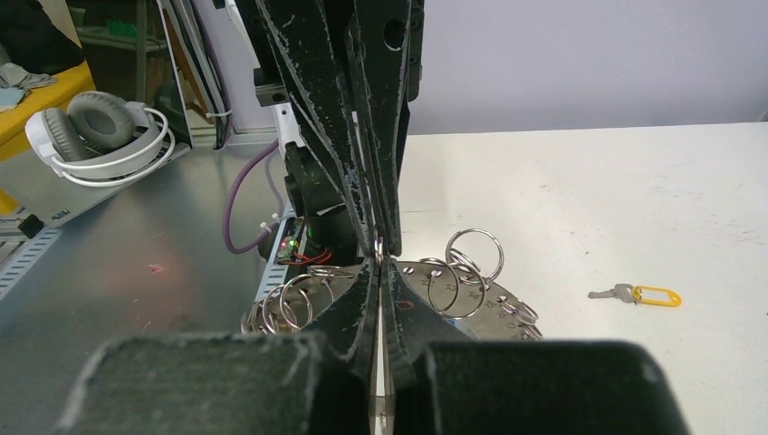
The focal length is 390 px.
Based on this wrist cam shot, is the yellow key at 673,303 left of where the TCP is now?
No.
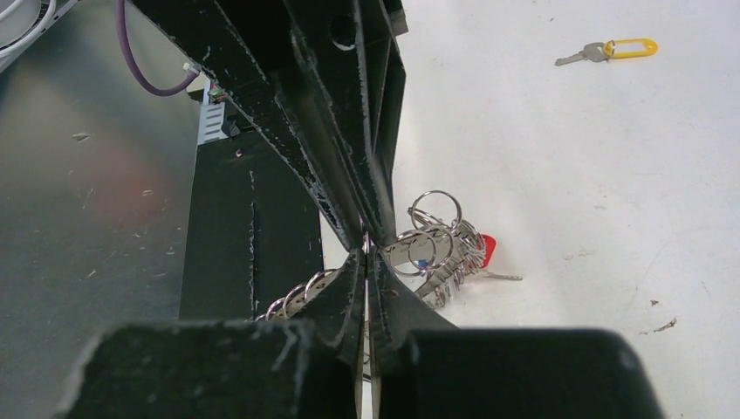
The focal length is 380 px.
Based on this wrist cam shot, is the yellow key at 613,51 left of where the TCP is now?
No.
